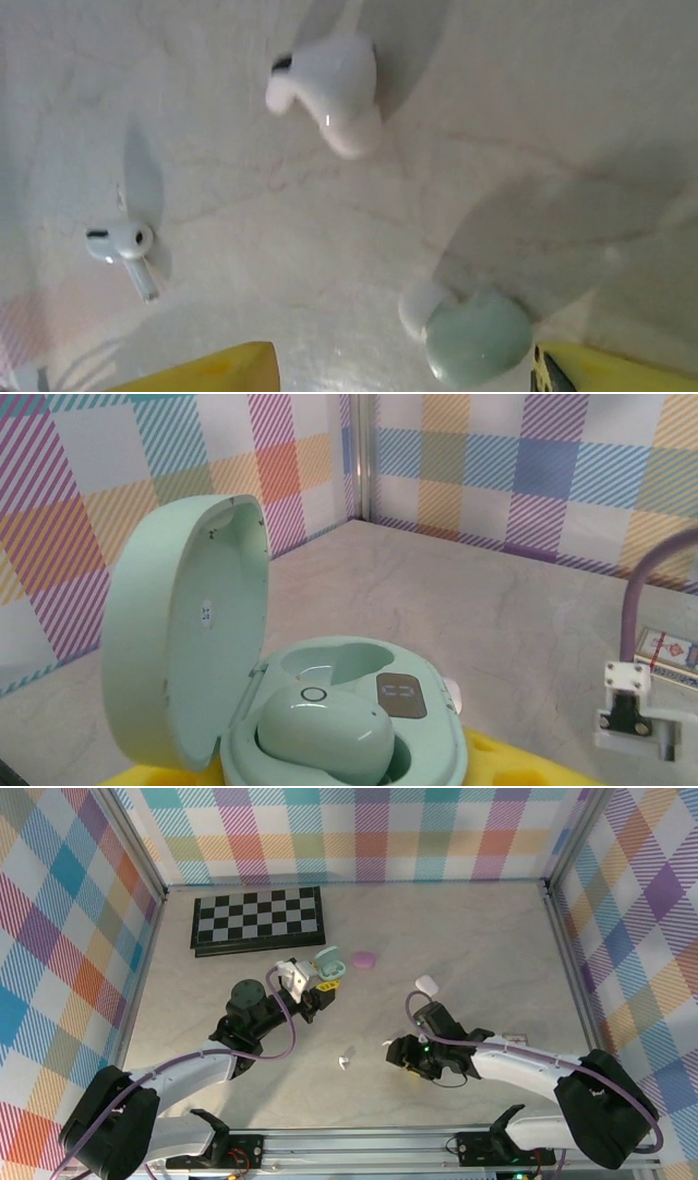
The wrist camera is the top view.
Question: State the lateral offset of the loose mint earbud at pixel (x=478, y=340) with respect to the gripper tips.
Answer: Right 1.4 cm.

